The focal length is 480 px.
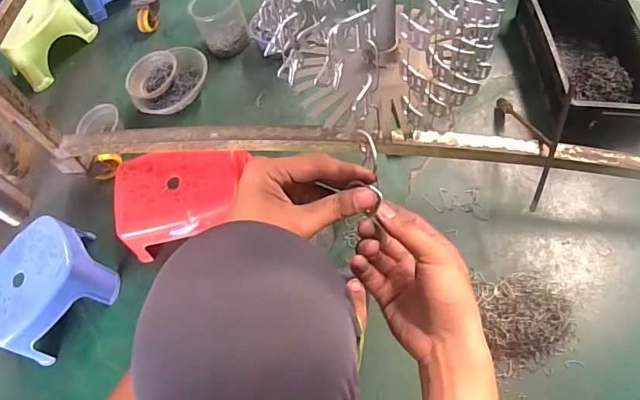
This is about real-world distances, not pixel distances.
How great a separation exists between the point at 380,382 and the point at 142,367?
0.530m

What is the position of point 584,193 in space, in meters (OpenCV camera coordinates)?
(0.485, -0.026, 0.783)

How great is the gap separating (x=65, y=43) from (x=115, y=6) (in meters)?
0.160

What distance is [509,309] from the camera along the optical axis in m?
0.675

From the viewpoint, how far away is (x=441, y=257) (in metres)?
0.356

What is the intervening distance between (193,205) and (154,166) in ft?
0.368

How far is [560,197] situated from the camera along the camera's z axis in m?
0.774

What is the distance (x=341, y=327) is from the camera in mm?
213

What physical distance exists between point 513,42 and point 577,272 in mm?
510

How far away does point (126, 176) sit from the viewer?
78.0 cm

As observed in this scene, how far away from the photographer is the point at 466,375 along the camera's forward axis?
331 millimetres

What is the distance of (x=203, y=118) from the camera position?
91.8 cm

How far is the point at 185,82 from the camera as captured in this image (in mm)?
919

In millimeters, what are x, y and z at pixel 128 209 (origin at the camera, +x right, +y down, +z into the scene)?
(-320, 8, 748)

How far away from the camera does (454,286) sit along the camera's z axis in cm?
34.8

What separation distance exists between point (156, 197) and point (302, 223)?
18.87 inches

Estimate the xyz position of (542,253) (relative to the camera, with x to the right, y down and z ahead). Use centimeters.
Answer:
(37.4, 8.3, 73.5)
